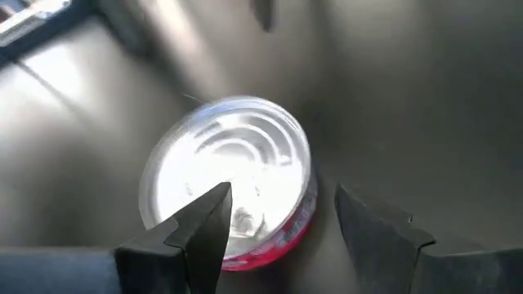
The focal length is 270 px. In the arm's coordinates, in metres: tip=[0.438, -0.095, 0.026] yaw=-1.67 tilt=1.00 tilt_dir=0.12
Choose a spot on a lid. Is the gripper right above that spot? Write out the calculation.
Lid: pixel (237, 143)
Spot straight below the gripper: (290, 200)
Gap right in the image ≈ -0.023 m
Gap up in the image ≈ 0.032 m
Image right, in the arm's axes = (cos(yaw), sin(yaw)) = (cos(-1.67), sin(-1.67)) = (-0.099, -0.995)
Image up, in the arm's axes = (-sin(yaw), cos(yaw)) = (0.995, -0.099)
Move = gap right · image right + gap up · image up = -0.023 · (-0.099, -0.995) + 0.032 · (0.995, -0.099) = (0.034, 0.020) m
Goal = tip + move = (0.438, -0.095) + (0.034, 0.020) = (0.472, -0.075) m
Distance to move = √(0.034² + 0.020²) = 0.039 m
Lined up (within 0.02 m)? 0.039 ≥ 0.02, so no
